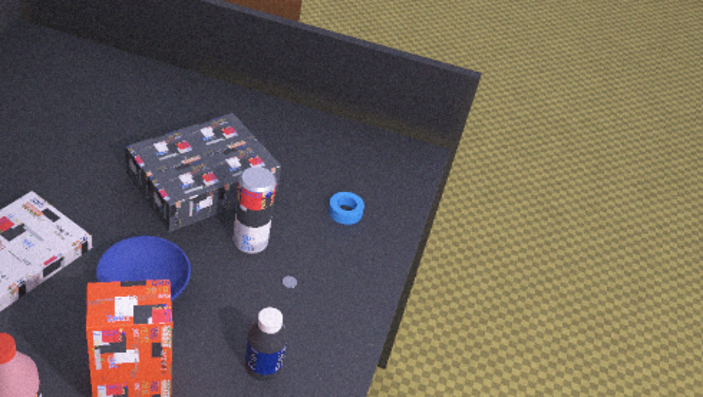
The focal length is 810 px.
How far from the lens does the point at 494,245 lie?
2.356 meters

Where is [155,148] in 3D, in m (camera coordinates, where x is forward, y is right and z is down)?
(1.264, -0.310, -0.080)

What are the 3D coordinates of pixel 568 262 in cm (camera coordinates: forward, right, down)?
(235.5, 59.6, 17.8)

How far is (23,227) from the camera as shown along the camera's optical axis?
1.142 meters

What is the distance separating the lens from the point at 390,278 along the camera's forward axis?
1226 mm

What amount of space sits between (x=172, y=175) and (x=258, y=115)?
28.1 cm

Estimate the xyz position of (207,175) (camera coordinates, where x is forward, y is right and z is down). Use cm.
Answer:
(123.8, -22.2, -3.5)

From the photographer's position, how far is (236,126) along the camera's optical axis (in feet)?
4.377

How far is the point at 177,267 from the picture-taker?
1.152m

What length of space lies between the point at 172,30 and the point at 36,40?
27.0cm

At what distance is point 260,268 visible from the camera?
3.925 feet

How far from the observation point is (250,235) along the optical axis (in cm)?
118.4

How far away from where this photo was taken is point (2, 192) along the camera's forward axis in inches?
47.95

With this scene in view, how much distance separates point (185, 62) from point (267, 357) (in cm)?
74.7

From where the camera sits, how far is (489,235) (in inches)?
93.82
